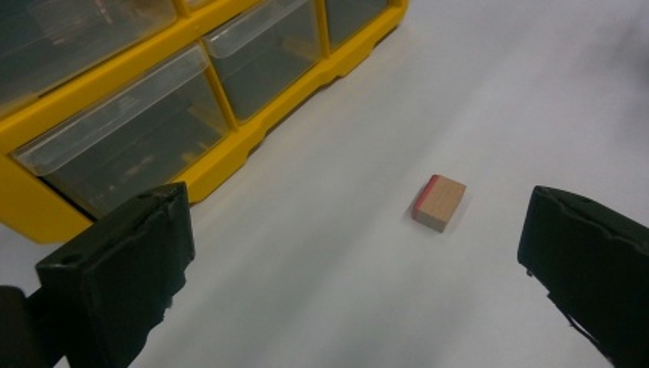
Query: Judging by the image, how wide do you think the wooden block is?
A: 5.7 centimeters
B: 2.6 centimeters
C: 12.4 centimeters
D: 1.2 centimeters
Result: B: 2.6 centimeters
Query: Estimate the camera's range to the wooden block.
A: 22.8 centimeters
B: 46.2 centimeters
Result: A: 22.8 centimeters
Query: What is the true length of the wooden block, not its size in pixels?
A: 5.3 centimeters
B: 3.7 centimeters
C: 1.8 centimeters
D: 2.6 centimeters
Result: B: 3.7 centimeters
